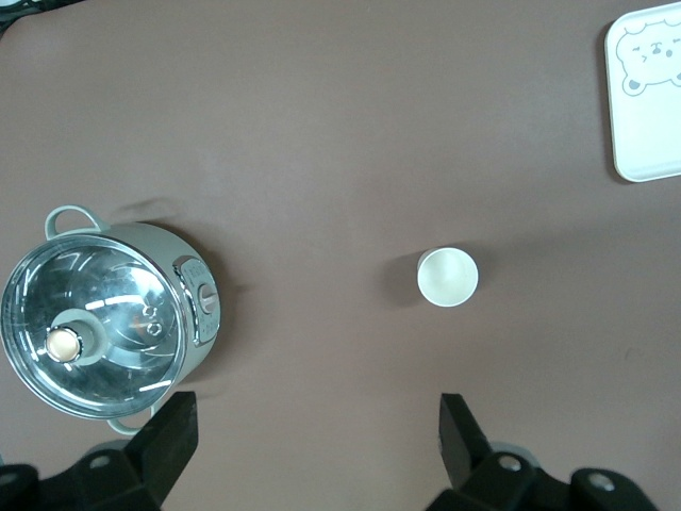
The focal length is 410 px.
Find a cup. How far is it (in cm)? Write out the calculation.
Location: (445, 270)
Endpoints: (417, 276), (478, 276)
Apparent size = 478 - 417 = 61 px
True size ≈ 7.6 cm
Distance = focal length × true size / apparent size = 410 × 7.6 / 61 = 51.1 cm
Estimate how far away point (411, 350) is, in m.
0.635
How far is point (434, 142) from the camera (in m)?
0.585
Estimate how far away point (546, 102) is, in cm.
56.9
